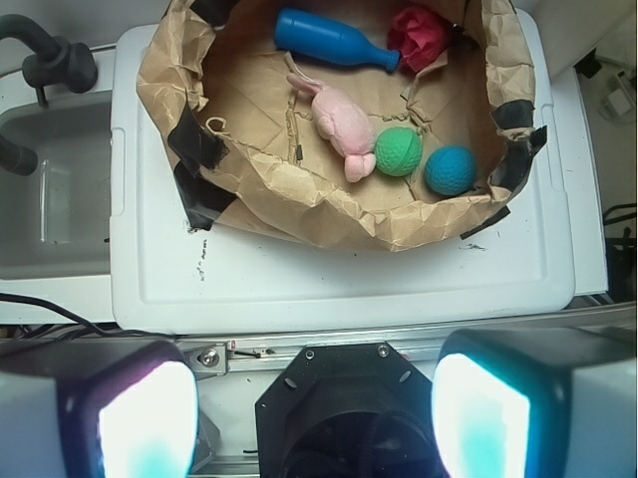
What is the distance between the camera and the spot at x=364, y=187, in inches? 11.9 in
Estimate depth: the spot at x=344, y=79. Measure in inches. 12.4 in
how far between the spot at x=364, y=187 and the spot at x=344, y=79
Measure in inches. 4.4 in
